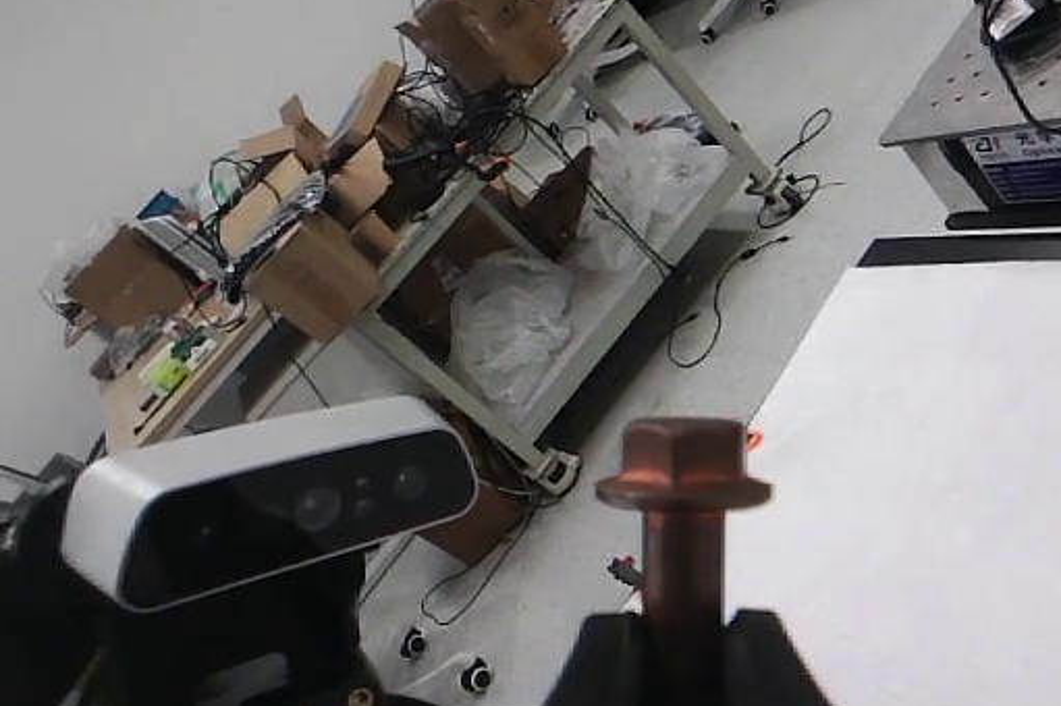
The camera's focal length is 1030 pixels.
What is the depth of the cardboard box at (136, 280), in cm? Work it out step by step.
Physical size ≈ 28.0 cm
Edge pixels: (101, 318), (160, 256)
Size in pixels = √((160 - 101)² + (318 - 256)²) = 86 px
Distance = focal length × physical size / size in pixels = 1030 × 28.0 / 86 = 335.3 cm
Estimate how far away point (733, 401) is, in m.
2.256
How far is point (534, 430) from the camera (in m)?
2.540
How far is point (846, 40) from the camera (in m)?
3.085
